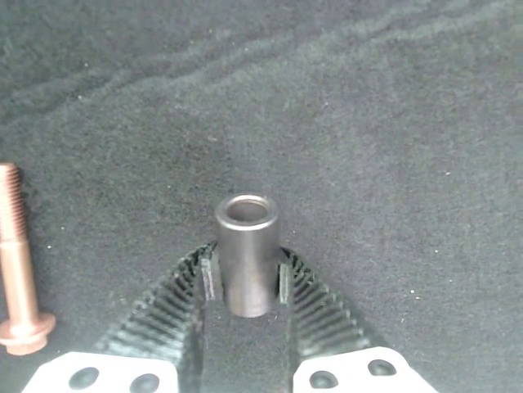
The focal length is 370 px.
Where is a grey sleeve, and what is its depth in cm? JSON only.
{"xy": [247, 246], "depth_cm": 10.5}
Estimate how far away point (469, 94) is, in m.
0.124
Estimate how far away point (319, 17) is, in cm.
11.9
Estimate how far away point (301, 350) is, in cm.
8.2
